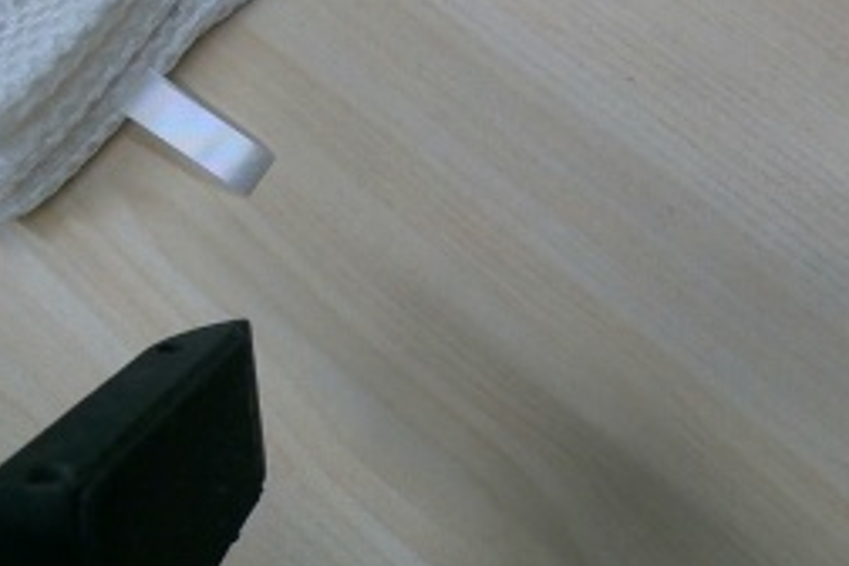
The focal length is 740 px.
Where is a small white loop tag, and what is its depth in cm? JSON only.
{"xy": [200, 133], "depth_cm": 15.2}
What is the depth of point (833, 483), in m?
0.138
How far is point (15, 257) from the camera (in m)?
0.156
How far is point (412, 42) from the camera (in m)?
0.154
